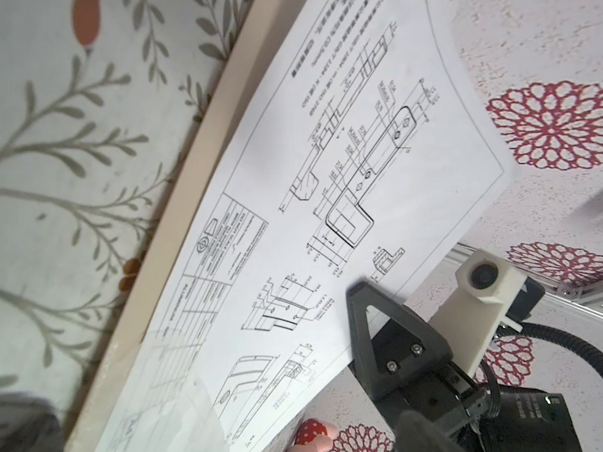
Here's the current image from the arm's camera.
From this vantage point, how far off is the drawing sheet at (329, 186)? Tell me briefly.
18.3 centimetres or so.

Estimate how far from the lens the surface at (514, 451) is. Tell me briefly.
It's 27.5 centimetres away.

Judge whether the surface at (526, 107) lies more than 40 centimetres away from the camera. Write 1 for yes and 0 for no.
1

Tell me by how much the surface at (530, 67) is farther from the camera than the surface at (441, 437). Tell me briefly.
Estimated 37.4 centimetres.

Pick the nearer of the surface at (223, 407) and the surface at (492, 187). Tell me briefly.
It's the surface at (223, 407).

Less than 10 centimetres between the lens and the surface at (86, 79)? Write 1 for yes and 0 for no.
1

